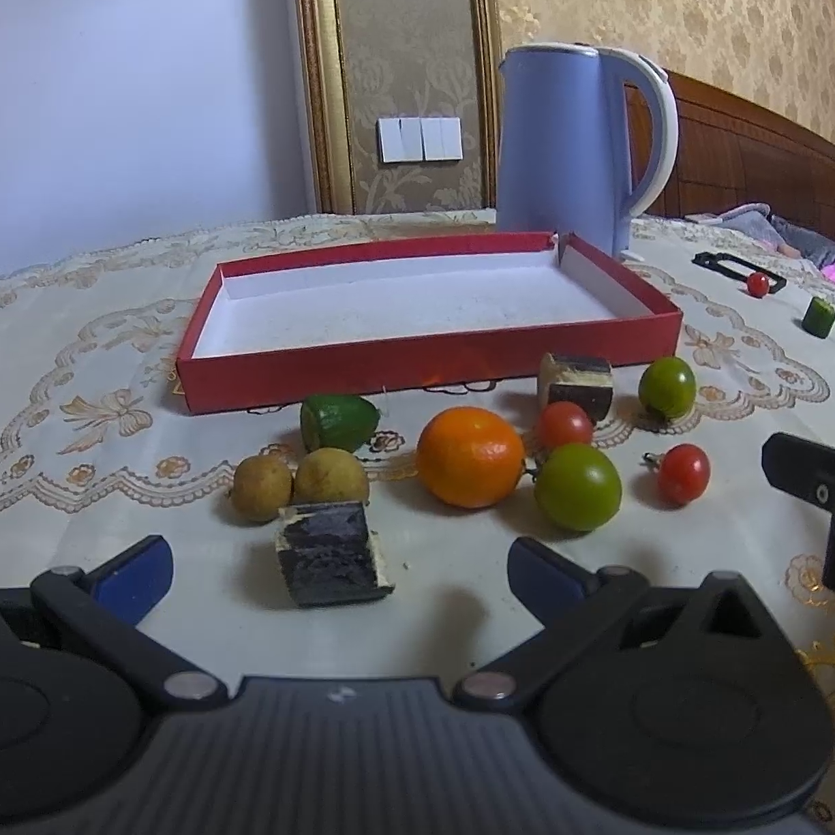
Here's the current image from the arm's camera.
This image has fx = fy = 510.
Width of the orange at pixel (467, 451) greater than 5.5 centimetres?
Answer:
no
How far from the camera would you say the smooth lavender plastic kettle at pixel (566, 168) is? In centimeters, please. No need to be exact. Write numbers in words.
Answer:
forty-one centimetres
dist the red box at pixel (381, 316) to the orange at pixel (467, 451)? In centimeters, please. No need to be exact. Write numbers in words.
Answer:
nineteen centimetres
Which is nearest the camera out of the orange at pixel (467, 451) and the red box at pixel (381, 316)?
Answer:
the orange
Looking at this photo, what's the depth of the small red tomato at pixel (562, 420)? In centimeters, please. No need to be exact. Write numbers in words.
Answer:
twenty-two centimetres
